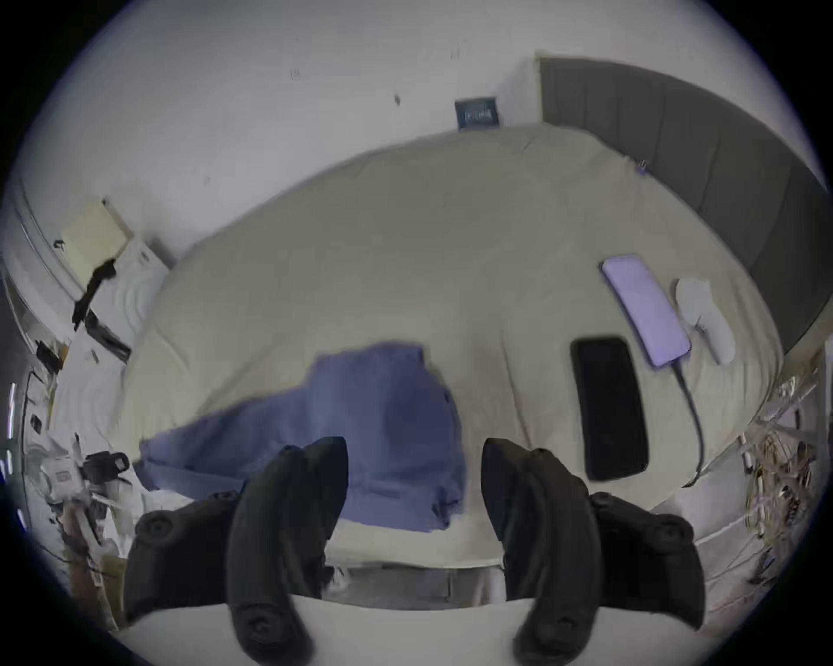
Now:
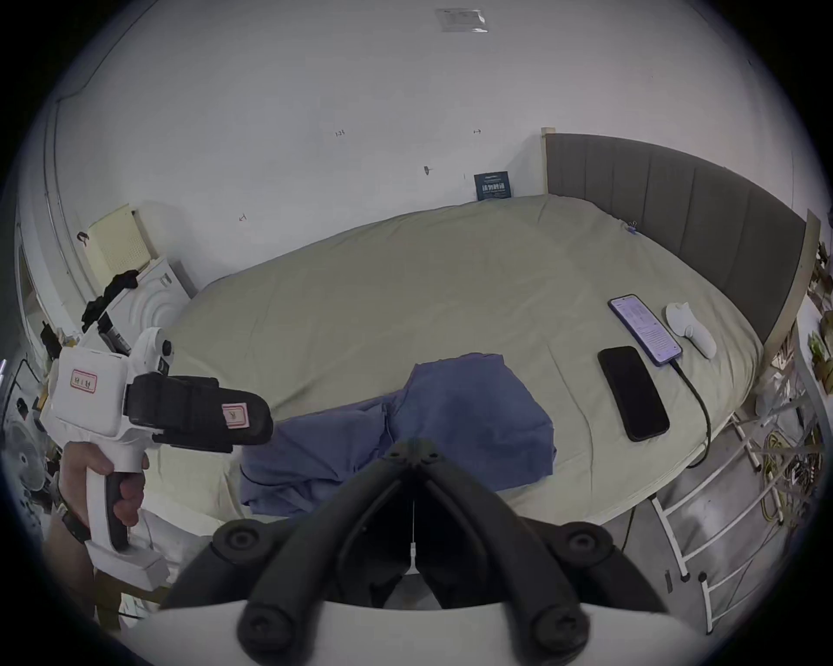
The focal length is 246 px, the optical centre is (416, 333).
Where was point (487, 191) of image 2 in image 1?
[471, 119]
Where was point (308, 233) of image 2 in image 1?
[274, 184]
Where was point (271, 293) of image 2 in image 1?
[229, 258]
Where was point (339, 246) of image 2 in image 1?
[298, 196]
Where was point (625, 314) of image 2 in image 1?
[621, 284]
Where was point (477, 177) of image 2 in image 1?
[458, 104]
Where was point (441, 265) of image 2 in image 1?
[393, 211]
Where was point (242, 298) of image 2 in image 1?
[207, 266]
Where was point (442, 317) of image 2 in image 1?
[375, 282]
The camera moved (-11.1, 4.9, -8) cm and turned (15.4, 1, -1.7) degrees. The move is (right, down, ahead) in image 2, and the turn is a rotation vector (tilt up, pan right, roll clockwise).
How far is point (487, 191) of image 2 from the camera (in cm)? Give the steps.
In image 1: (471, 119)
Lens distortion: too large to triangulate
Estimated depth ~ 104.9 cm
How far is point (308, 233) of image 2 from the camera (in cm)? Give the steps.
In image 1: (274, 184)
Lens distortion: too large to triangulate
Estimated depth ~ 111.2 cm
